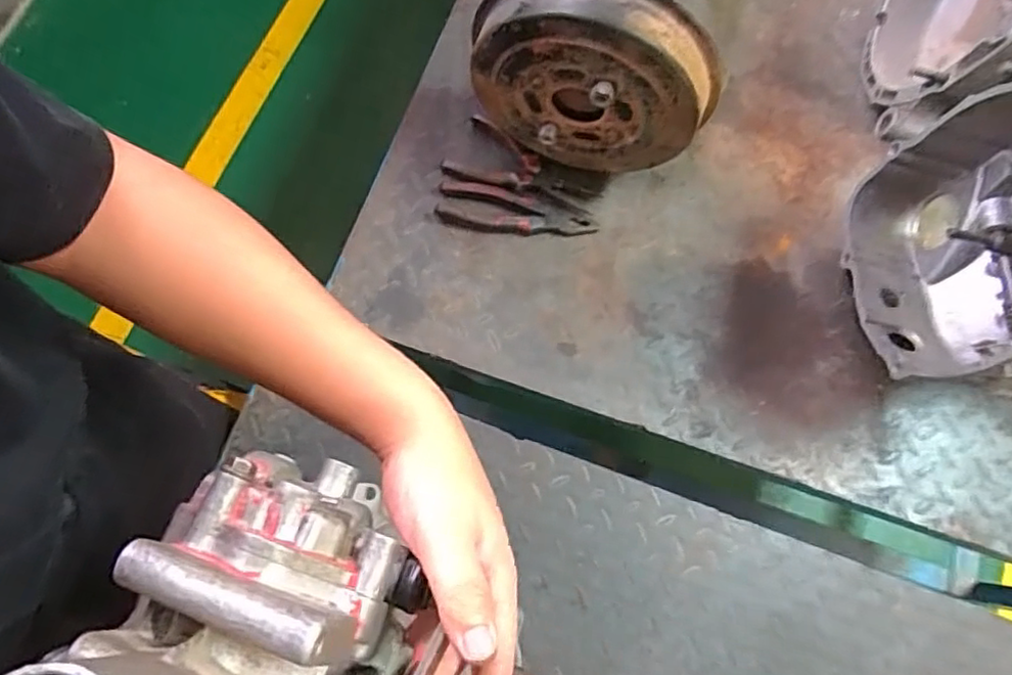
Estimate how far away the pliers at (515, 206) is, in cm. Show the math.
Edges: (437, 202), (598, 227)
True size parallel to the image plane: about 19.4 cm
Size in the image = sqrt((598 - 437)^2 + (227 - 202)^2) = 163 px
Focal length: about 640 px
Depth = focal length * true size / size in the image = 640 * 19.4 / 163 = 76.2 cm
